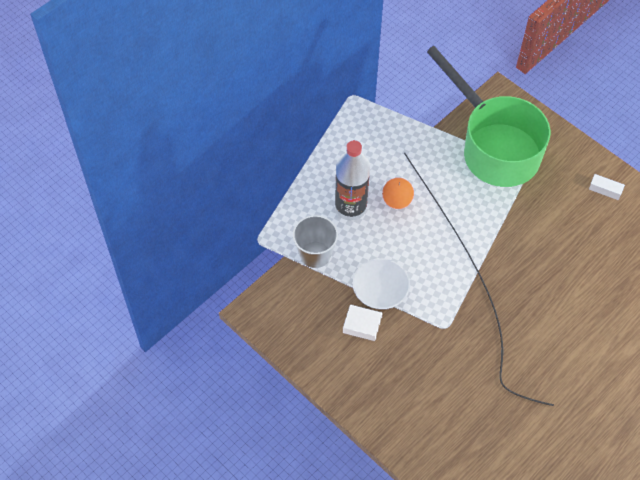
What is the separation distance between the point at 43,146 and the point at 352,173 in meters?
1.43

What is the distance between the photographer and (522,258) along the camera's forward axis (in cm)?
215.7

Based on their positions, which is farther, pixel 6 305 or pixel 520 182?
pixel 6 305

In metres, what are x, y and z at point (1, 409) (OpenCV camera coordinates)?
(-0.824, 0.439, 2.751)

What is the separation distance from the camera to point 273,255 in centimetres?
299.0

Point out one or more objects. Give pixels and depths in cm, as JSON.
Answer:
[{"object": "pot", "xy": [500, 133], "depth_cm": 231.0}, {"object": "block", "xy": [606, 187], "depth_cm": 222.0}]

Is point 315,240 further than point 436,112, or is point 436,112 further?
point 436,112

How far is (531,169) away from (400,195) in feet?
0.94

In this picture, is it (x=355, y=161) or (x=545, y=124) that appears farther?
(x=545, y=124)

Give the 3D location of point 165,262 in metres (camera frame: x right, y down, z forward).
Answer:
(-0.377, 0.055, 2.595)

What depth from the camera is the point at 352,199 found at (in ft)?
6.99

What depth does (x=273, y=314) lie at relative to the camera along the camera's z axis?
2.09 meters

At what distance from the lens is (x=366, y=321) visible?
2.06 meters

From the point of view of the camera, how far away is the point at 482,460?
6.366 ft

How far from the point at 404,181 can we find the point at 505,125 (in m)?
0.30

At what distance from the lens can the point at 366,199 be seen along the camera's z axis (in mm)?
2164

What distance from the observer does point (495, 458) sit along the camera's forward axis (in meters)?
1.94

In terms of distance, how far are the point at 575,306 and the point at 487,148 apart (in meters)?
0.41
